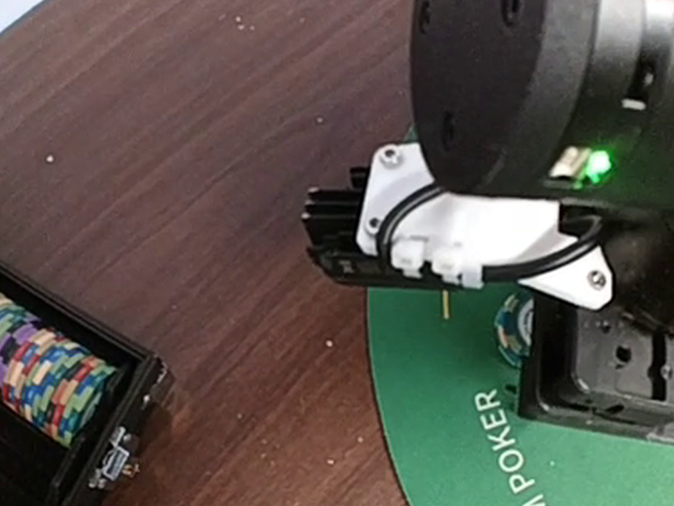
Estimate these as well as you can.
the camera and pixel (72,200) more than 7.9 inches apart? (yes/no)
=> yes
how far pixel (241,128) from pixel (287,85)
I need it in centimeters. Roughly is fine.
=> 4 centimeters
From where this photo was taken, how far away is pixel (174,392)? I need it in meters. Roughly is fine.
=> 0.26 meters
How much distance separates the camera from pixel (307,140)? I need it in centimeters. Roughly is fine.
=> 32 centimeters
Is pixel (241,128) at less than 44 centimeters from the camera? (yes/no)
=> yes
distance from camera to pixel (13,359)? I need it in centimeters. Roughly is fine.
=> 22 centimeters
